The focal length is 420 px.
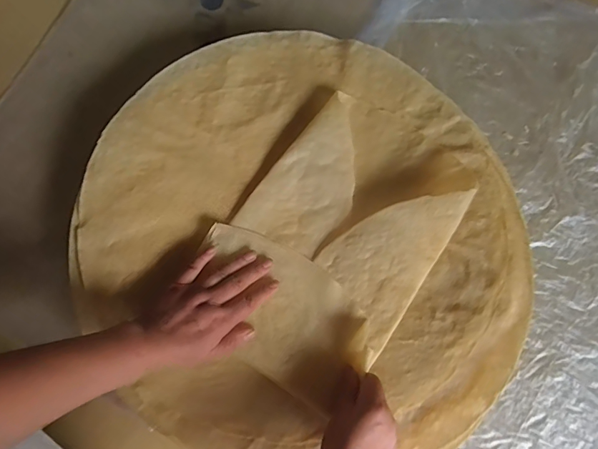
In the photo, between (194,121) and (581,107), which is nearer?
(194,121)

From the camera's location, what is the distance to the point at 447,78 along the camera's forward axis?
630 mm

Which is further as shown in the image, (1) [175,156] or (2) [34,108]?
(2) [34,108]

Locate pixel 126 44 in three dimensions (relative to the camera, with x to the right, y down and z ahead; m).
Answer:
(-0.268, -0.279, 0.645)

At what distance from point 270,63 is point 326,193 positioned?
0.197 m

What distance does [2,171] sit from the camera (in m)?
0.613

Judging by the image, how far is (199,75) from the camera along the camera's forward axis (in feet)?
1.826

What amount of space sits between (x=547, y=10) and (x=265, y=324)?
0.636 metres

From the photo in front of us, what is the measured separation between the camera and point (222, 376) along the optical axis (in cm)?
50.9

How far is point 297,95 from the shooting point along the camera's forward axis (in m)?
0.568

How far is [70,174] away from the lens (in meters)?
0.624

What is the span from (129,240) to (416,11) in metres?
0.543

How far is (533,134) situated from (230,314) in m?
0.506

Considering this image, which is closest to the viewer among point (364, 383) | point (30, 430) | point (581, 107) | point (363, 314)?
point (30, 430)

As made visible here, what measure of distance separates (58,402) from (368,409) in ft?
0.981

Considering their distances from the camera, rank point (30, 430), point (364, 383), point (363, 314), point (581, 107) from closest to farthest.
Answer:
1. point (30, 430)
2. point (364, 383)
3. point (363, 314)
4. point (581, 107)

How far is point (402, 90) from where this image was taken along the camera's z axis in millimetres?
568

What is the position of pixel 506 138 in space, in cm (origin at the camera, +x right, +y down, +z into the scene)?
(30.8, -12.8, 61.7)

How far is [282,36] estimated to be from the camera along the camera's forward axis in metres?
0.577

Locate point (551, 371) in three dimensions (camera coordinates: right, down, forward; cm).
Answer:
(33.5, 19.6, 55.3)

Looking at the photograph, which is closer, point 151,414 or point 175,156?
point 151,414

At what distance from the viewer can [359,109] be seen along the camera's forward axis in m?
0.569

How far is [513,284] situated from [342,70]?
1.166 ft
